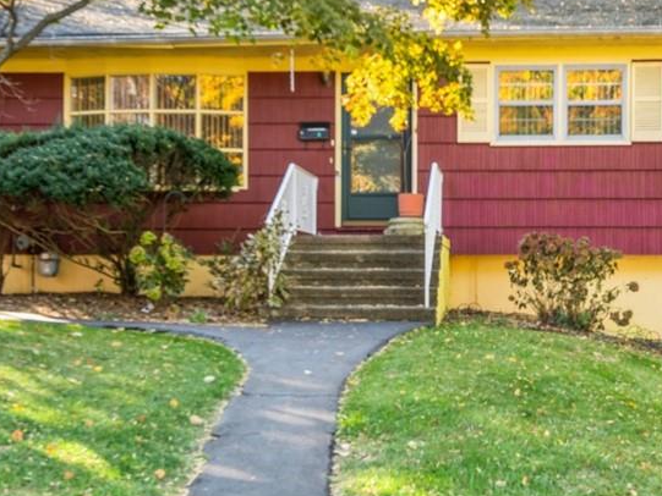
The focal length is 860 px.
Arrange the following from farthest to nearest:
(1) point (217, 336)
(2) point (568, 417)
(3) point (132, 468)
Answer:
1. (1) point (217, 336)
2. (2) point (568, 417)
3. (3) point (132, 468)

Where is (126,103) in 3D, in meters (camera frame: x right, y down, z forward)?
(-3.04, -2.17, 13.75)

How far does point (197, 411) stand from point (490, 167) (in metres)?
7.45

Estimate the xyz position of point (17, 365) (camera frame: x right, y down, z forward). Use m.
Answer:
(-2.42, 0.94, 7.07)

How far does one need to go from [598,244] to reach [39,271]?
8.22 m

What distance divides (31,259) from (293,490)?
9417 mm

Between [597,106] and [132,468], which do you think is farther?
[597,106]

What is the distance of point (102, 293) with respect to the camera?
1231 centimetres

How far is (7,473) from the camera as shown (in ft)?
15.8

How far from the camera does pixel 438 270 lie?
35.4ft

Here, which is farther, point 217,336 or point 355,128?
point 355,128

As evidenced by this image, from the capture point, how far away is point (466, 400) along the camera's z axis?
6.33m

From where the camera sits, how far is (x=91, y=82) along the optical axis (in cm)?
1386

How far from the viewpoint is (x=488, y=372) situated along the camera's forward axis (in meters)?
7.18

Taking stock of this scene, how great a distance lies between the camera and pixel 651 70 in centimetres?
1229

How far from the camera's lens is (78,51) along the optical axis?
13.7 m

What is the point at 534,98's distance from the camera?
12.6 metres

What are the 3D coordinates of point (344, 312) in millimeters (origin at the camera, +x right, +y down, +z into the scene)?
(173, 778, 10437)

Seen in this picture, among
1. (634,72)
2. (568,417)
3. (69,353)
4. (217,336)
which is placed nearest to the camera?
(568,417)

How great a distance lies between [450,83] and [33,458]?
5.69 metres

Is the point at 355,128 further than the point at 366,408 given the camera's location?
Yes

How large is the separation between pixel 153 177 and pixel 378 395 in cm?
592

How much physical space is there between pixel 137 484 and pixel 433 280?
6.33 meters
